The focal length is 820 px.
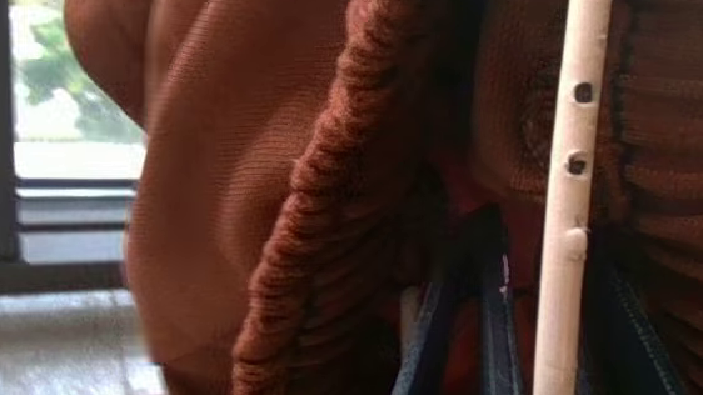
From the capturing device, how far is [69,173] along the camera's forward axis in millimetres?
617

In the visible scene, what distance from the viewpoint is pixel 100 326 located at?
629 mm

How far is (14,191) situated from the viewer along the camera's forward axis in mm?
547

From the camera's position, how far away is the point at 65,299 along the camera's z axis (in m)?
0.635

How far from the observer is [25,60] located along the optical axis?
53.6 centimetres

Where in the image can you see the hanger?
(579, 54)
